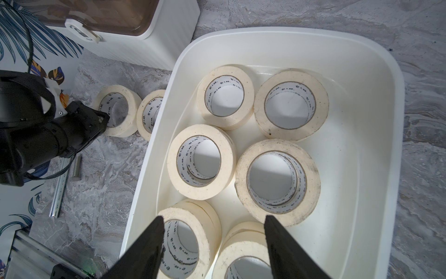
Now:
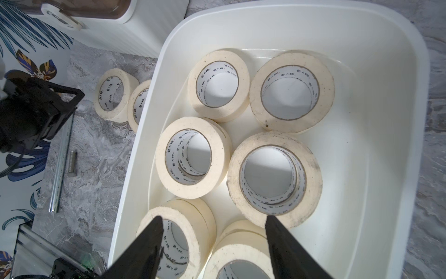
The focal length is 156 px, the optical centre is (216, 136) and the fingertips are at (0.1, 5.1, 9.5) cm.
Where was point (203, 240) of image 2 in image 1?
[211, 239]
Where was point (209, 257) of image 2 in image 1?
[217, 255]
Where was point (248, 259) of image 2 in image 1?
[255, 255]
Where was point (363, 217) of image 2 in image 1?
[356, 215]
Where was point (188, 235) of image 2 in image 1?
[197, 234]
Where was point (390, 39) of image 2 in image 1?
[372, 64]
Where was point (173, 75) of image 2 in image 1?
[184, 86]
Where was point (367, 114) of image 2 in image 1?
[356, 125]
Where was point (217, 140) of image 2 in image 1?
[226, 146]
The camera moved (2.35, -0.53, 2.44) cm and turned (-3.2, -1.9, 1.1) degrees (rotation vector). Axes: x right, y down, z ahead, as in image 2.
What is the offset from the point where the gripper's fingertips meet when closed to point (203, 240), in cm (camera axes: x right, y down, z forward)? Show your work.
Same point in image 1: (211, 239)
Lens distortion: small
With the camera's turn undone = (211, 239) rotated by (3.2, 1.9, -1.1) degrees = (218, 227)
Disparity in x = 218 − 203 = 15 px
Pixels from centre = 218 − 216 = 2 px
Depth = (focal length × move right − pixels from centre × move ahead) / disparity = (156 × 2.35 − 2 × 2.44) / 15 = (366.6 − 4.88) / 15 = 361.72 / 15 = 24.1 cm
Right of the camera ≈ -2.0 cm
Down from the camera ≈ 15.0 cm
From the fingertips = (right, down, depth) − fingertips = (-2.0, 15.0, 24.1) − (0.1, 5.1, 9.5) = (-2.1, 9.9, 14.6) cm
Between the fingers? no
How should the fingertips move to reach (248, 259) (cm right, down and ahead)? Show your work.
Same point in image 1: (255, 255)
Lens distortion: small
With the camera's turn undone = (255, 255) rotated by (3.2, 1.9, -1.1) degrees = (261, 242)
Disparity in y = 242 − 259 = -17 px
Pixels from centre = 242 − 136 = 106 px
Depth = (focal length × move down − pixels from centre × move ahead) / disparity = (156 × (-0.53) − 106 × 2.44) / (-17) = (-82.68 − 258.64) / (-17) = -341.32 / (-17) = 20.1 cm
Right of the camera ≈ 4.3 cm
Down from the camera ≈ 14.8 cm
From the fingertips = (right, down, depth) − fingertips = (4.3, 14.8, 20.1) − (0.1, 5.1, 9.5) = (4.2, 9.7, 10.6) cm
Between the fingers? no
